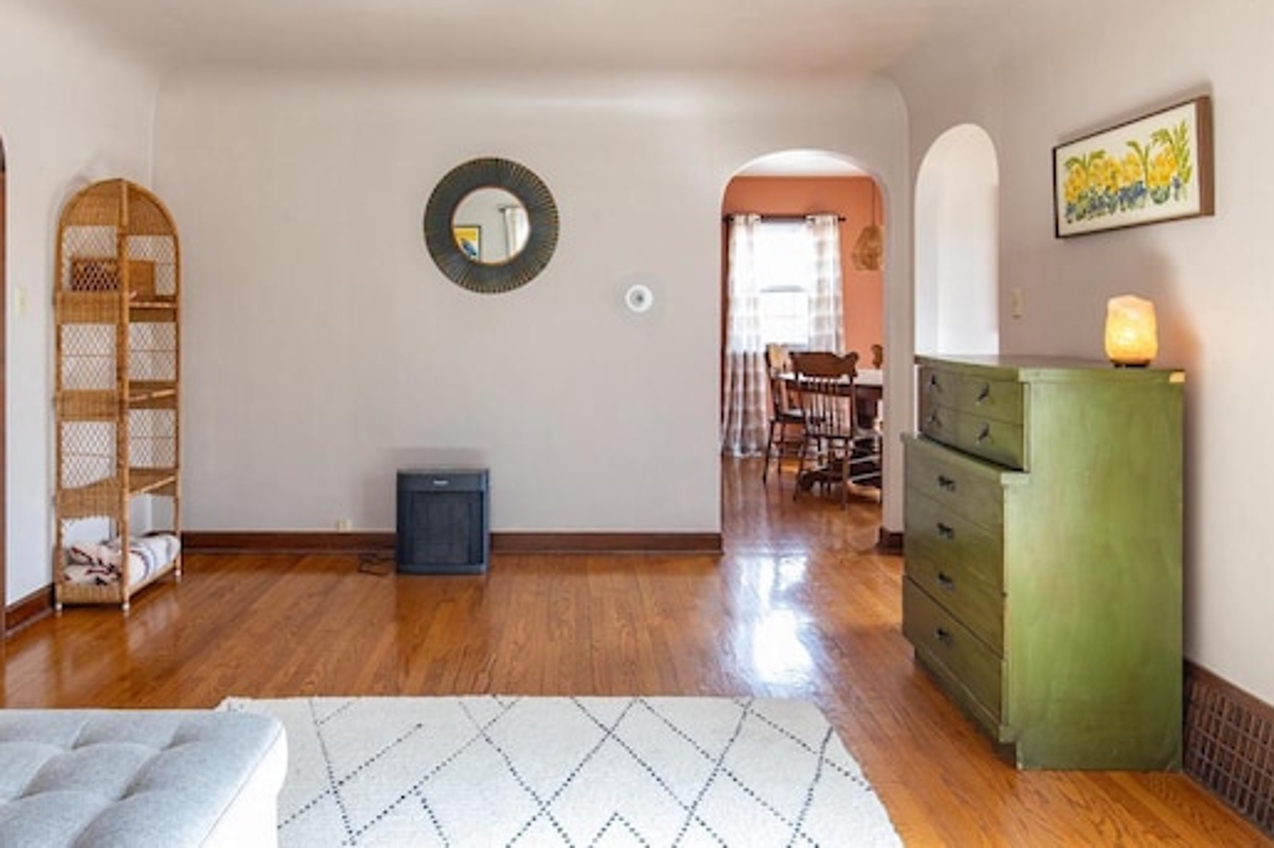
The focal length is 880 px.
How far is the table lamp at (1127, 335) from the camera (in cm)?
243.0
